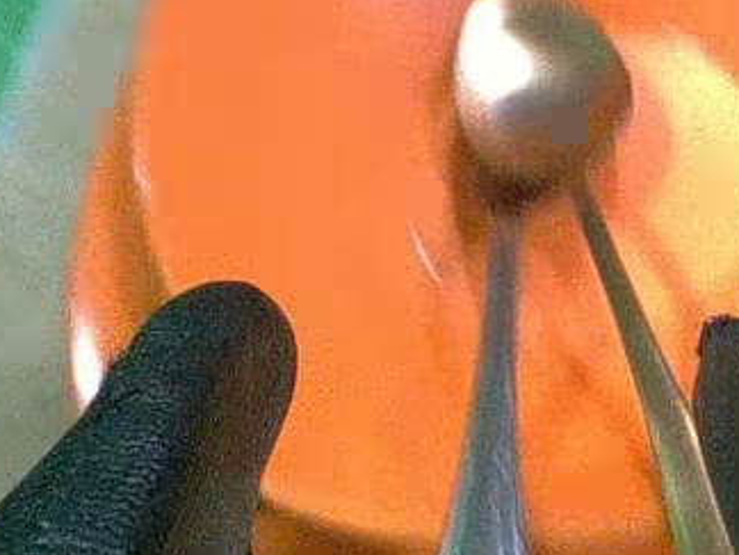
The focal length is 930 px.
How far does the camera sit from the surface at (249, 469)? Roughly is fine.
9 centimetres

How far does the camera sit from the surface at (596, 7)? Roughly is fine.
23 centimetres

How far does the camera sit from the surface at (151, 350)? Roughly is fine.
8 centimetres

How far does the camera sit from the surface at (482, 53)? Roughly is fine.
23 centimetres

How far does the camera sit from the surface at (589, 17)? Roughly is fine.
23 centimetres

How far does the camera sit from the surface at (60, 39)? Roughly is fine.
36 centimetres

